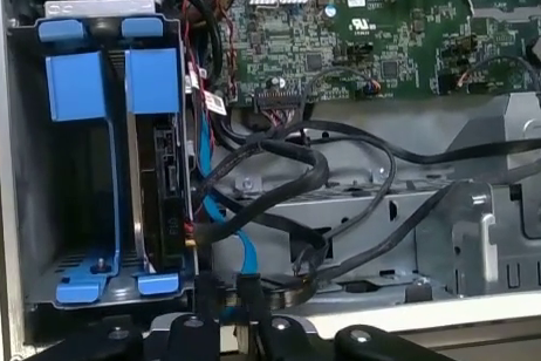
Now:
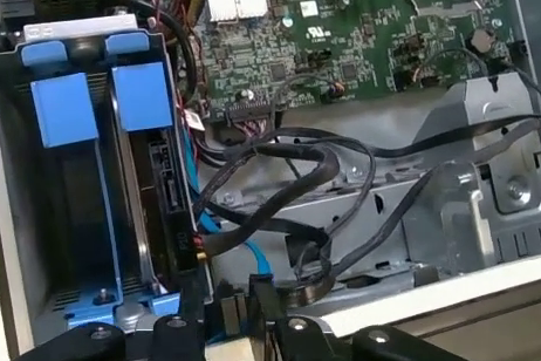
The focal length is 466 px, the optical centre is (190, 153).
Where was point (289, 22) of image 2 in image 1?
[332, 12]
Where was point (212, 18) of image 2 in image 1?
[251, 0]
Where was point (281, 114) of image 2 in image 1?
[312, 106]
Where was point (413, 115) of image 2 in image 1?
[455, 120]
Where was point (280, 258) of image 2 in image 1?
[281, 252]
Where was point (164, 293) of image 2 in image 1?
[153, 272]
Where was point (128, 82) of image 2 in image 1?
[140, 66]
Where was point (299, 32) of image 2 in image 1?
[341, 22]
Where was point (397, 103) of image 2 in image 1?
[439, 106]
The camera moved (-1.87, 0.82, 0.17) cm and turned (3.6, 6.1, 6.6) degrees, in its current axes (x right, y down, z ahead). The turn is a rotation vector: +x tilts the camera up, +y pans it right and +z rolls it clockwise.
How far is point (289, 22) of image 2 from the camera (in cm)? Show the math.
In image 1: (332, 12)
Lens distortion: small
Without the rotation = (332, 12) rotated by (-3.6, -6.1, -6.6) degrees = (263, 34)
Parallax in x = 263 − 289 = -26 px
Pixels from centre = 263 − 190 = 73 px
Depth = (focal length × move right − pixels from centre × move ahead) / parallax = (466 × (-1.87) − 73 × 0.17) / (-26) = (-871.42 − 12.41) / (-26) = -883.83 / (-26) = 34.0 cm
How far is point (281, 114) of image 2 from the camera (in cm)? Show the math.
In image 1: (312, 106)
Lens distortion: small
Without the rotation = (312, 106) rotated by (-3.6, -6.1, -6.6) degrees = (256, 126)
Parallax in x = 256 − 281 = -25 px
Pixels from centre = 256 − 190 = 66 px
Depth = (focal length × move right − pixels from centre × move ahead) / parallax = (466 × (-1.87) − 66 × 0.17) / (-25) = (-871.42 − 11.22) / (-25) = -882.64 / (-25) = 35.3 cm
